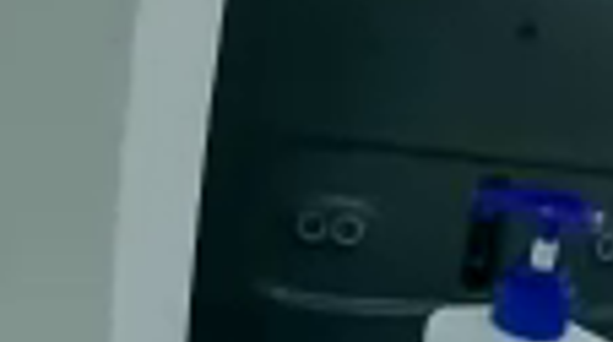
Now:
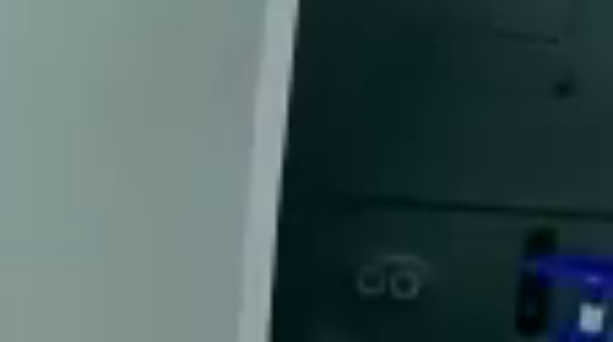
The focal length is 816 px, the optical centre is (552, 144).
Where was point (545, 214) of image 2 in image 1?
[498, 162]
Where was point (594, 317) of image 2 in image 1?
[545, 253]
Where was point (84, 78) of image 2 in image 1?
out of view
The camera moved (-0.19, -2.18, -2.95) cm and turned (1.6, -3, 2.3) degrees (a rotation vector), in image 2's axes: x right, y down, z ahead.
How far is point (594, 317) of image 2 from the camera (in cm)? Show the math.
In image 1: (545, 253)
Lens distortion: small
Without the rotation = (545, 253) rotated by (-1.6, 3, -2.3) degrees = (593, 276)
Shift in y = 276 - 317 = -41 px
Pixels from centre = 276 - 144 = 132 px
Depth = (focal length × move down - pixels from centre × move ahead) / shift = (816 × (-2.18) - 132 × (-2.95)) / (-41) = (-1778.88 - (-389.4)) / (-41) = -1389.48 / (-41) = 33.9 cm
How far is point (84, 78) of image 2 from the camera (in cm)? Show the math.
In image 1: out of view, so can't triangulate
Depth by eye ≈ 15.6 cm
